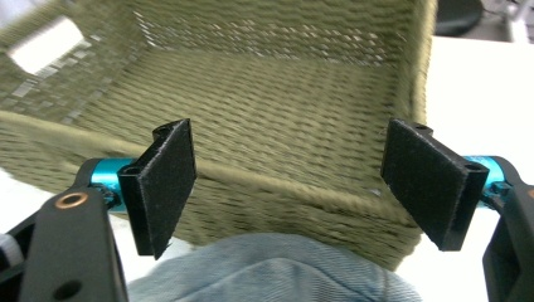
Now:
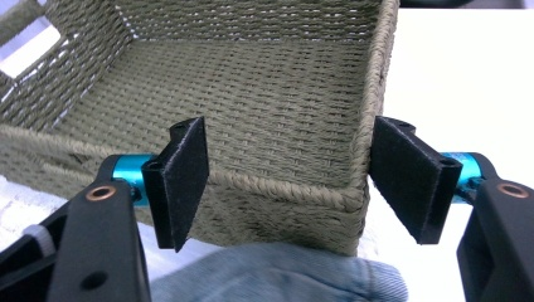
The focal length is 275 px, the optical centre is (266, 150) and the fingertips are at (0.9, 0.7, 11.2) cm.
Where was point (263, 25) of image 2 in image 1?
[283, 43]
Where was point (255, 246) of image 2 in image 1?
[267, 235]
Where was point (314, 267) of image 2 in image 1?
[326, 262]
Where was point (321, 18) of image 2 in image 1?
[341, 40]
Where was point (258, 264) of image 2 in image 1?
[270, 253]
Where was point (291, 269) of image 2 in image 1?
[303, 261]
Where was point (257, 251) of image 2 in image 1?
[270, 240]
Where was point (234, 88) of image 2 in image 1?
[252, 101]
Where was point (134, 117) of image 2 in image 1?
[148, 122]
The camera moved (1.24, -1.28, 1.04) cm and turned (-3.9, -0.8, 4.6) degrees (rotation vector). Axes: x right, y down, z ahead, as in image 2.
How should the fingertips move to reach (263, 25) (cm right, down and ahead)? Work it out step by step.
Match in image 1: (283, 43)
Lens distortion: small, but the parallax is too slight for a reliable depth
Estimated depth ≈ 33.0 cm
Right of the camera = (x - centre x) · depth / focal length = (263 - 266) · 33.0 / 275 = -0.4 cm
Down from the camera = (y - centre y) · depth / focal length = (25 - 150) · 33.0 / 275 = -15.0 cm
From the fingertips = (right, down, depth) - fingertips = (-0.4, -15.0, 33.0) - (0.9, 0.7, 11.2) = (-1.3, -15.7, 21.8) cm
Is that point where the fingertips would close? no
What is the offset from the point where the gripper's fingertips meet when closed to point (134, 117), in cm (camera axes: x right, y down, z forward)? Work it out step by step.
Match in image 1: (148, 122)
Lens distortion: small, but the parallax is too slight for a reliable depth
Estimated depth ≈ 32.0 cm
Right of the camera ≈ -15.6 cm
Down from the camera ≈ -3.9 cm
From the fingertips = (right, down, depth) - fingertips = (-15.6, -3.9, 32.0) - (0.9, 0.7, 11.2) = (-16.5, -4.6, 20.8) cm
Is that point where the fingertips would close? no
